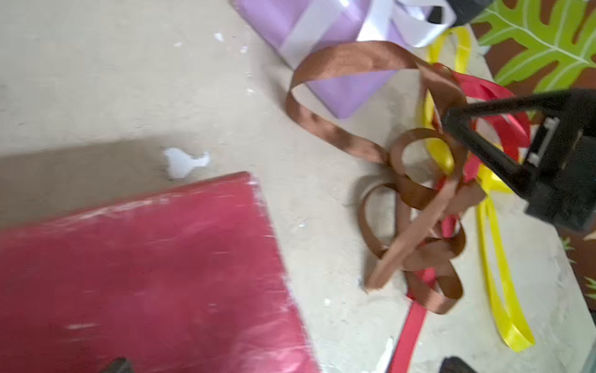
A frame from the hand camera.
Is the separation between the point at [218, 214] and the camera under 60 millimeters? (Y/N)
N
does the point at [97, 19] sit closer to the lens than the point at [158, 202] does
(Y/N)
N
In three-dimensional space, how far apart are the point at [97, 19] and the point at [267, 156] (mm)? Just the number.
143
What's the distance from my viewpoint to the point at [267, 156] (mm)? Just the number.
252
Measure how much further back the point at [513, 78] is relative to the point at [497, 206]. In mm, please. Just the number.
146
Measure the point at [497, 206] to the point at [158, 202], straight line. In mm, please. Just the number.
448
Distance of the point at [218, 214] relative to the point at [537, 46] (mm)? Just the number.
639
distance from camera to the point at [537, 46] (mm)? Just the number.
543
